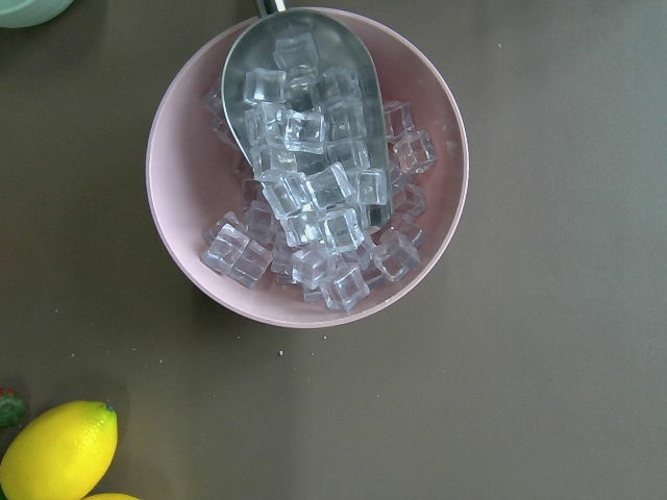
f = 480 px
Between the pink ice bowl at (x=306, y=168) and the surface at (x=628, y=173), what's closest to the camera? The pink ice bowl at (x=306, y=168).
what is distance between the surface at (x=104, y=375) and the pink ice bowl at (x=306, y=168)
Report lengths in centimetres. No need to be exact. 25 centimeters.
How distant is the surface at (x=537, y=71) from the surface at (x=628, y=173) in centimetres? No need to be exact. 11 centimeters.
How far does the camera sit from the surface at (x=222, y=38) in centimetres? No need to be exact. 30 centimeters.
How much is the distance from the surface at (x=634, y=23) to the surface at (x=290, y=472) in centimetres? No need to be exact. 45 centimeters.
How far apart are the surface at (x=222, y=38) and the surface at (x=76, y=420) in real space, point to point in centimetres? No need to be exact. 29 centimeters.
